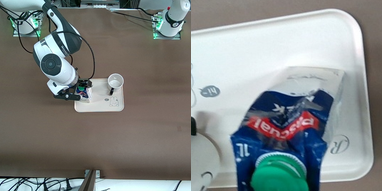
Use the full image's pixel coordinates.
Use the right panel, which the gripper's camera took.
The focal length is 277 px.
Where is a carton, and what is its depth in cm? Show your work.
Position in the image: (277, 163)
Edge pixels: (233, 149), (321, 160)
Span in the image = √((321 - 233)² + (160 - 149)²) = 89 px
Real span ≈ 5.3 cm
Distance = focal length · real span / span in the image = 277 · 5.3 / 89 = 16.5 cm
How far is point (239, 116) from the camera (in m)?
0.366
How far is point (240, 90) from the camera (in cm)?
35.3
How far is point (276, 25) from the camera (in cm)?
32.1
